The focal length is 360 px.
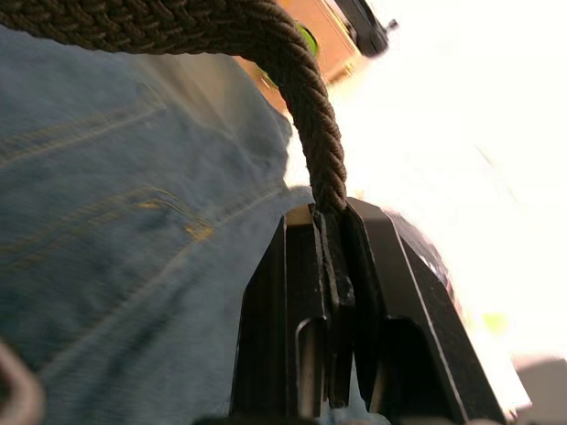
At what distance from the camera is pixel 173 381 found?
15.1 cm

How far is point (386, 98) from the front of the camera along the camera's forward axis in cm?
57.9

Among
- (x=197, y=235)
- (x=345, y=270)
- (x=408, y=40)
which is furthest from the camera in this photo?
(x=408, y=40)

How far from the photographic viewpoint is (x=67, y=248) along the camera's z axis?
5.65 inches

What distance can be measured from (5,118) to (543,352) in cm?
79.1

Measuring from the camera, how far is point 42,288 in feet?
0.416

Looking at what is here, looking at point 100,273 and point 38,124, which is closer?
point 100,273

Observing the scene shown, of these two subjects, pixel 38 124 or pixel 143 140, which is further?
pixel 143 140

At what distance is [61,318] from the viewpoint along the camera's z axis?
12.5 cm

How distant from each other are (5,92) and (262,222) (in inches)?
7.02

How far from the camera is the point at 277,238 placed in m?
0.074

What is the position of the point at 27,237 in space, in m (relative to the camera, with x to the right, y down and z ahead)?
(-0.098, 0.010, 0.134)

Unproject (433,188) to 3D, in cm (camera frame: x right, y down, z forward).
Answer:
(24.9, -4.0, 59.5)

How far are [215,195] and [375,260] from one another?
8.18 inches

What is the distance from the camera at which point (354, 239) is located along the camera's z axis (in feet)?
0.235

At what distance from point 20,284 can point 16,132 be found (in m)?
0.082

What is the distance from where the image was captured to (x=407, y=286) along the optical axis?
2.43 inches

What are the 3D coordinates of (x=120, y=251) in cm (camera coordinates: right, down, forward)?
(-7.4, 1.8, 16.2)

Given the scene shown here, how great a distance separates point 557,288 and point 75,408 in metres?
0.708

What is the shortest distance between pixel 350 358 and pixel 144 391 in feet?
0.353

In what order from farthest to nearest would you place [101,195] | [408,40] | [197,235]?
1. [408,40]
2. [197,235]
3. [101,195]

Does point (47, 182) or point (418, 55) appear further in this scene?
point (418, 55)

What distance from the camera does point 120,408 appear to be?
126mm
